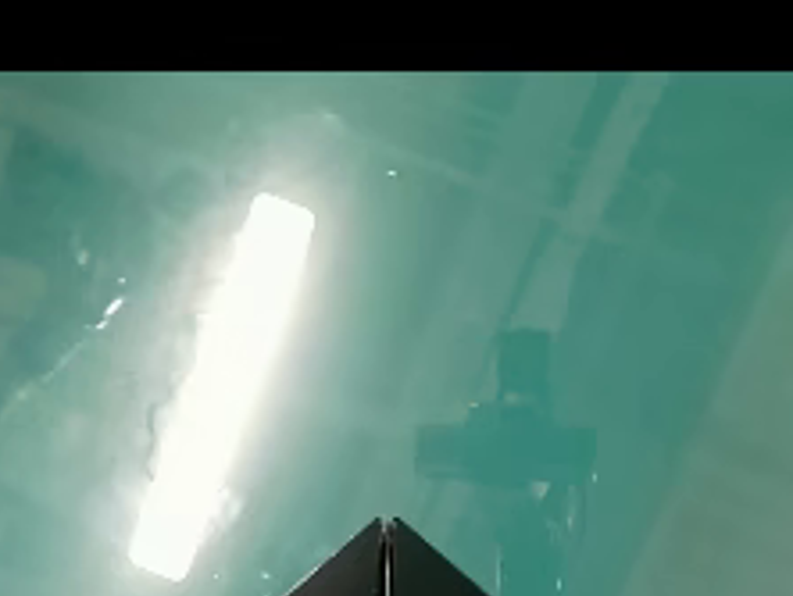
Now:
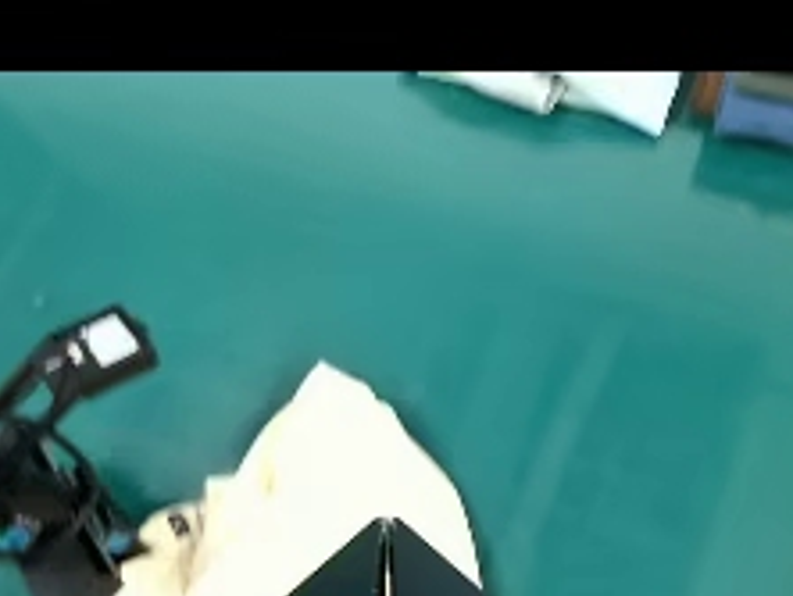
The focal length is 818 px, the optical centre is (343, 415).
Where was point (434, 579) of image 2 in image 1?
on the gripper
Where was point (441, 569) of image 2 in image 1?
on the gripper
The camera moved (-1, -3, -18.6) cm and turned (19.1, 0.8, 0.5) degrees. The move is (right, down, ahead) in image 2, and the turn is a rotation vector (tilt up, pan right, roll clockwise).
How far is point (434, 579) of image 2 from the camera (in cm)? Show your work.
In image 1: it moves with the camera, so can't triangulate
Estimated depth ≈ 13.5 cm
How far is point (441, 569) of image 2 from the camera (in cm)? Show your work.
In image 1: it moves with the camera, so can't triangulate
Estimated depth ≈ 14.0 cm
